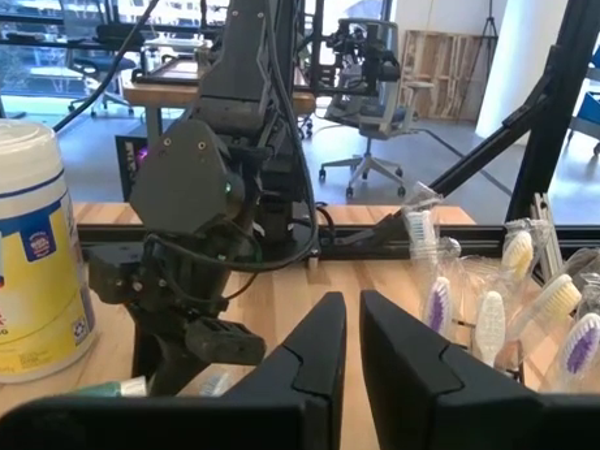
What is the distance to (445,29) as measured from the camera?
4586 millimetres

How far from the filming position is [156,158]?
0.923 ft

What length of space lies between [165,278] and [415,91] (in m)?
3.077

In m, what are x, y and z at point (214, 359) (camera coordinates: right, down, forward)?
(-0.058, 0.091, 0.287)

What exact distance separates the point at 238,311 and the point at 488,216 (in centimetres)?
266.9

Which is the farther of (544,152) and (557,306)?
(544,152)

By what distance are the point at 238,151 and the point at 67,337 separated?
243 millimetres

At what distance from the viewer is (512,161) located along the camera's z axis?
146.67 inches

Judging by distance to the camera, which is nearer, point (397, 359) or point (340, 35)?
point (397, 359)

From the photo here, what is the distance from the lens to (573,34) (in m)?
0.485

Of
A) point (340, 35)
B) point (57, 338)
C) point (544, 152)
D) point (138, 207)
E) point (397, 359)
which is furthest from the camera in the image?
point (340, 35)

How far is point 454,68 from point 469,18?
520mm

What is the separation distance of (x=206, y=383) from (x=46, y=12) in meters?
4.364

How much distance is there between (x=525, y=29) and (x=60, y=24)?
4037 mm

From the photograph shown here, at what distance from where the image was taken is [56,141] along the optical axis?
35.6 cm

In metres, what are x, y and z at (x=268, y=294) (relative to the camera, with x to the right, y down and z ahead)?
(-0.038, 0.085, 0.518)

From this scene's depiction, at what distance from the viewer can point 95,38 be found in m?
3.600

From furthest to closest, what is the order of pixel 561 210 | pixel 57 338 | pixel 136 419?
pixel 561 210, pixel 57 338, pixel 136 419

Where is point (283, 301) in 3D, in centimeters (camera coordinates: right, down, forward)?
(-2.0, 9.2, 50.9)

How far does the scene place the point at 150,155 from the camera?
28.3 cm

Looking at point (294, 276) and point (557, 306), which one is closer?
point (557, 306)

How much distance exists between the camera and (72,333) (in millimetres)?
393

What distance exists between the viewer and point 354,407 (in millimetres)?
373
